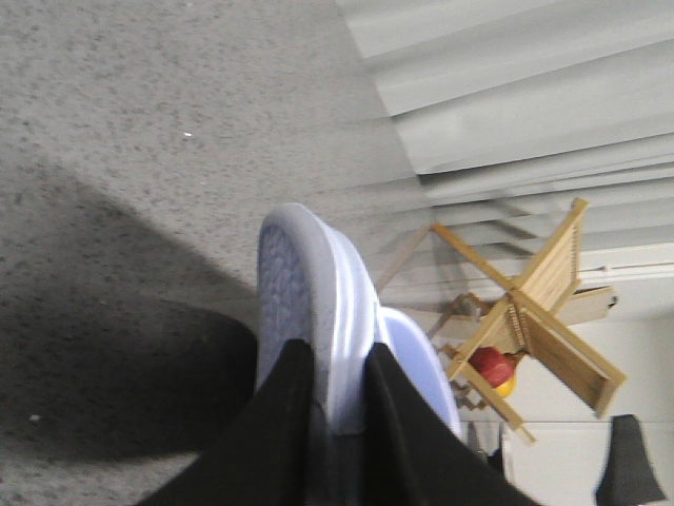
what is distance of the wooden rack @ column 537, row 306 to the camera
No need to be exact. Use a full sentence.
The range from the camera to the wooden rack @ column 537, row 306 is 37 inches.

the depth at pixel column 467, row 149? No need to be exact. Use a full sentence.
Pixel column 467, row 149 sits 35 inches from the camera.

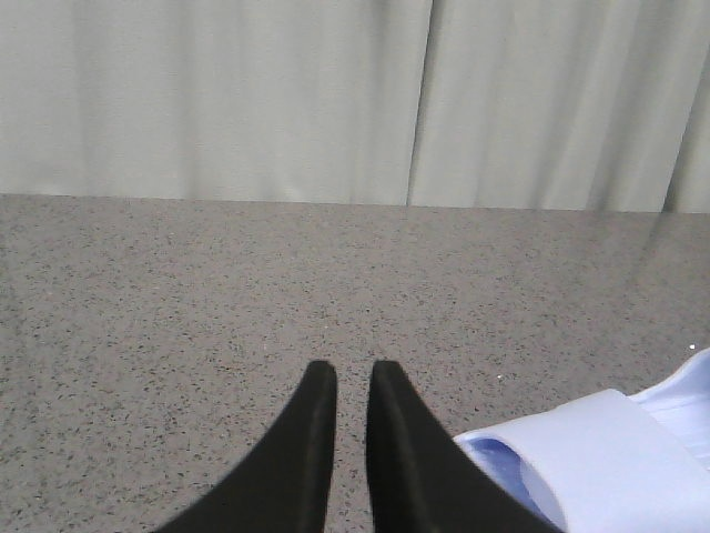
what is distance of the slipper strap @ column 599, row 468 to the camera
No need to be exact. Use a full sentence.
The range from the camera to the slipper strap @ column 599, row 468 is 8 inches.

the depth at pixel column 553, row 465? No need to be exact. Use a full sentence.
Pixel column 553, row 465 sits 8 inches from the camera.

